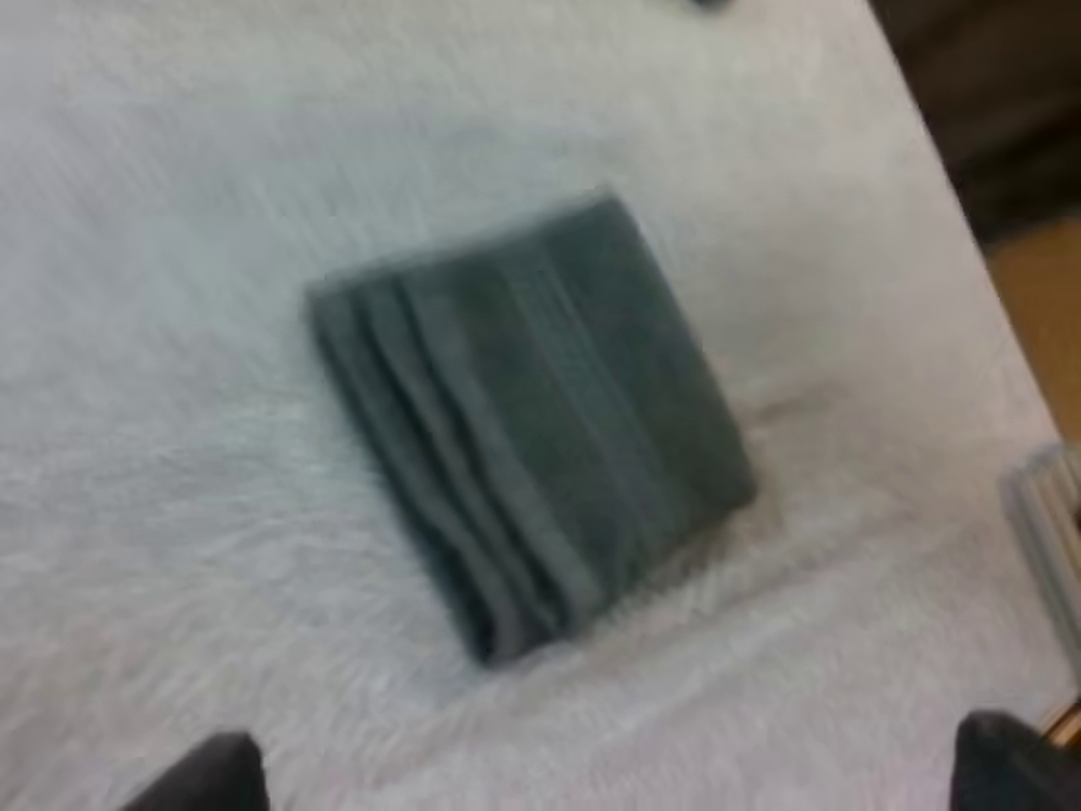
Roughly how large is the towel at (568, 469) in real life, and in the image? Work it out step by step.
Actual size ≈ 13.2 cm
Opposite edges: (459, 251), (628, 589)
Size in pixels = √((628 - 459)² + (589 - 251)²) = 378 px
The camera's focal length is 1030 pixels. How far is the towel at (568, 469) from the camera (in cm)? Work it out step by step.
Depth = focal length × actual size / size in pixels = 1030 × 13.2 / 378 = 36.0 cm
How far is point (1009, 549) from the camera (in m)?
0.51
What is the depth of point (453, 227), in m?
0.36
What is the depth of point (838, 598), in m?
0.43
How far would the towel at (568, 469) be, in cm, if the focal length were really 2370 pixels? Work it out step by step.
Depth = focal length × actual size / size in pixels = 2370 × 13.2 / 378 = 82.8 cm
